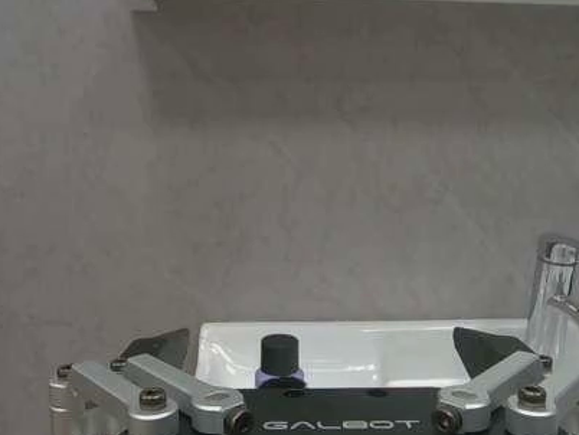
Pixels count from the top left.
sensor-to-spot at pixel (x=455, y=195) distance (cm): 68.4
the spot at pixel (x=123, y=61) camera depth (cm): 64.1
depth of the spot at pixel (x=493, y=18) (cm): 65.0
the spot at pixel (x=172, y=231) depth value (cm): 67.6
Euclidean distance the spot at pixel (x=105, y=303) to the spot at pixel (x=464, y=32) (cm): 53.3
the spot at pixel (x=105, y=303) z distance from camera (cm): 68.7
